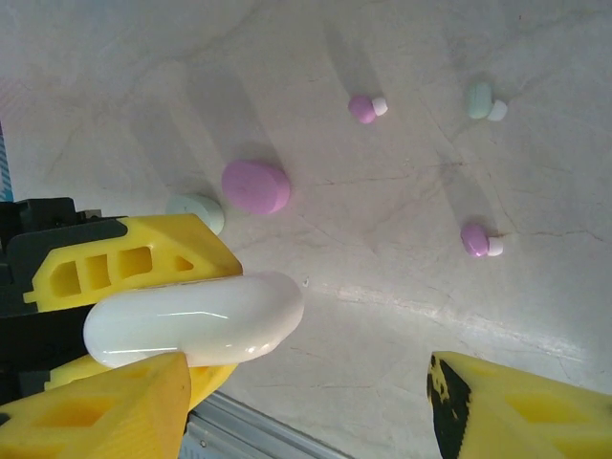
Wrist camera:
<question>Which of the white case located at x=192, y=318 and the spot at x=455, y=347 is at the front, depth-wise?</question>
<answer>The white case located at x=192, y=318</answer>
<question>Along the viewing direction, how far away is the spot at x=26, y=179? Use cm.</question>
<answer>Around 53.9 centimetres</answer>
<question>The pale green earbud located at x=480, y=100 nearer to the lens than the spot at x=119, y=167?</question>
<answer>Yes</answer>
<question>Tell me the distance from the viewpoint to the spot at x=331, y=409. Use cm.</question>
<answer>Around 35.0 centimetres</answer>
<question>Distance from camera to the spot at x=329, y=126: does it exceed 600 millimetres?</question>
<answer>No</answer>
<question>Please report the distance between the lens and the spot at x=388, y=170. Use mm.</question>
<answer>Around 274 millimetres</answer>
